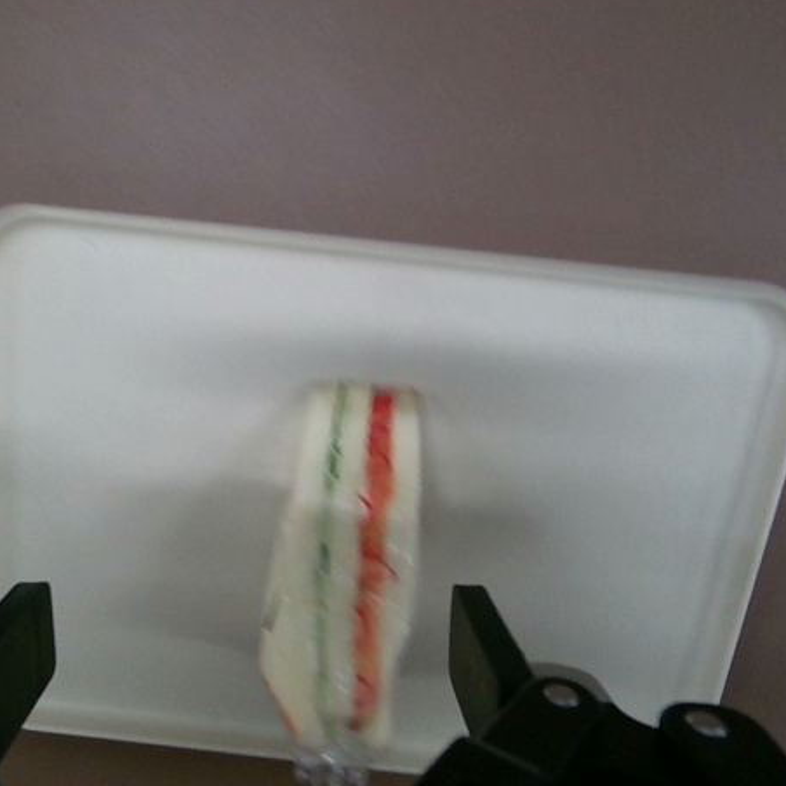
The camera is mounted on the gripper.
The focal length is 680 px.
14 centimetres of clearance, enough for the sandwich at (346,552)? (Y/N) Y
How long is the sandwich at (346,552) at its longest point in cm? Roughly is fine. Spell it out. fifteen centimetres
